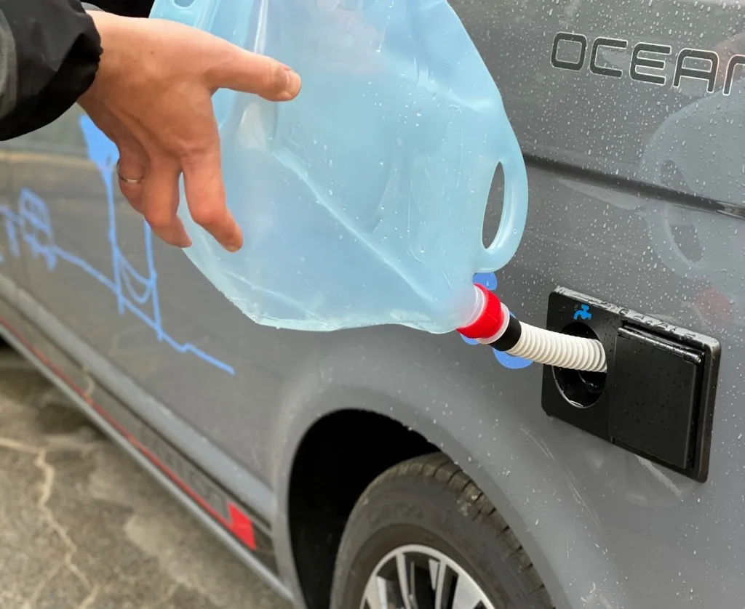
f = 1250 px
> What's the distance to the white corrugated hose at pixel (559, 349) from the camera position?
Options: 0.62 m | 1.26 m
1.26 m
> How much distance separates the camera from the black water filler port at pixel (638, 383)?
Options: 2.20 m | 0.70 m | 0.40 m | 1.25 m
1.25 m
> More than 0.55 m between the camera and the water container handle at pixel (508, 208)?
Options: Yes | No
Yes
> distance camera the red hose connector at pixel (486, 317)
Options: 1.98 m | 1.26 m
1.26 m
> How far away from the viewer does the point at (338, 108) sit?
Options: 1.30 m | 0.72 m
1.30 m
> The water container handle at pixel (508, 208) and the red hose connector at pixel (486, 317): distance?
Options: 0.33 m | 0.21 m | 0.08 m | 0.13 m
0.13 m
